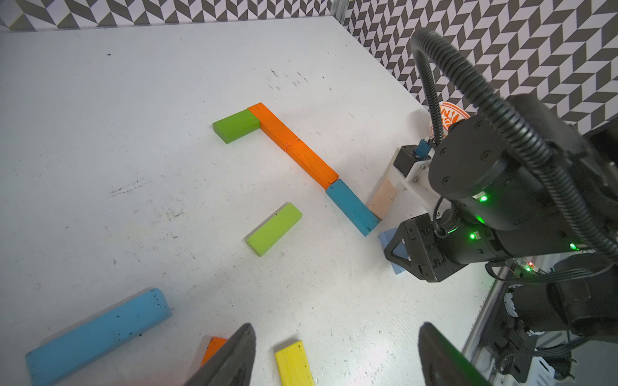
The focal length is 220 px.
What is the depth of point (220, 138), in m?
0.323
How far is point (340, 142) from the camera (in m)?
0.400
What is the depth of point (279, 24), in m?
0.515
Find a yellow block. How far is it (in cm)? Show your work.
Position in the image: (293, 362)
Opposite edges: (279, 371), (308, 362)
Apparent size = sqrt((308 - 279)**2 + (371 - 362)**2) = 30 px
Real size ~ 2.9 cm
Distance = focal length * real size / apparent size = 220 * 2.9 / 30 = 21.3 cm
